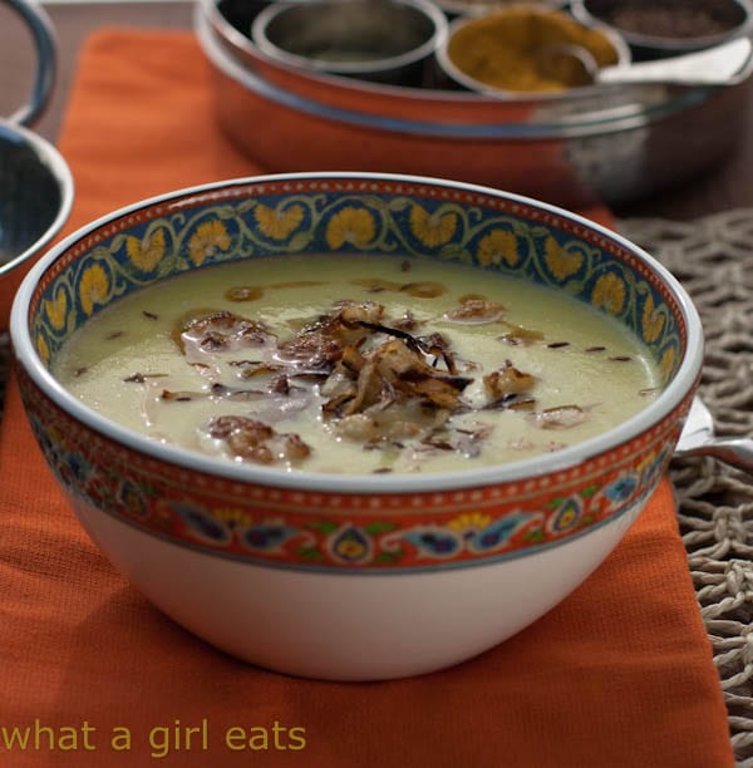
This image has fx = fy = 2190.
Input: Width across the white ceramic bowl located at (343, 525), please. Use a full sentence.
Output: The breadth of the white ceramic bowl located at (343, 525) is about 14.0 centimetres.
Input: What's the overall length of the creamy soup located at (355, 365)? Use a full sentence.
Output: The estimate for the length of the creamy soup located at (355, 365) is 14.9 centimetres.
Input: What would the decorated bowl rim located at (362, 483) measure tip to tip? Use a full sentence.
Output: The overall length of the decorated bowl rim located at (362, 483) works out to 14.7 centimetres.
